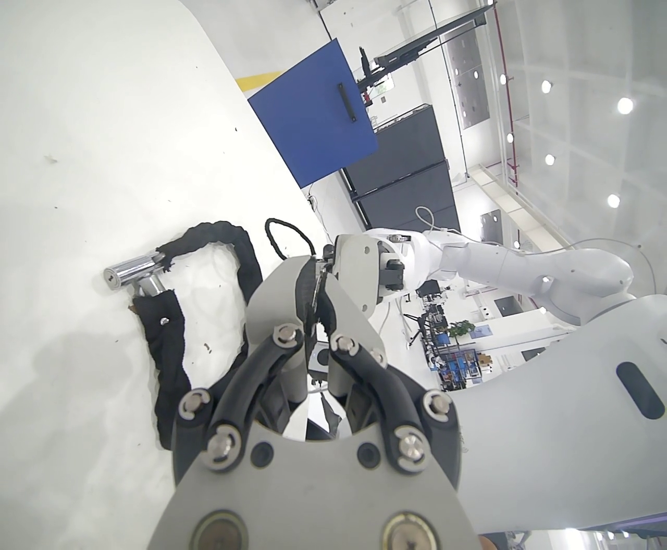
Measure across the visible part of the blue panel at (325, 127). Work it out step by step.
Real size: about 41.0 cm
Opposite edges: (291, 68), (347, 165)
Size in the image = sqrt((347 - 291)^2 + (165 - 68)^2) = 112 px
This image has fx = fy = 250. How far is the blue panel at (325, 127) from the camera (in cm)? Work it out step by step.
Depth = focal length * real size / size in the image = 250 * 41.0 / 112 = 91.5 cm
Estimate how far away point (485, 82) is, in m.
5.04
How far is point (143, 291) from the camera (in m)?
0.21
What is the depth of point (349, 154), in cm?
102.6
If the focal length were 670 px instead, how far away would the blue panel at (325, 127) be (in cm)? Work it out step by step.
Depth = focal length * real size / size in the image = 670 * 41.0 / 112 = 245.3 cm
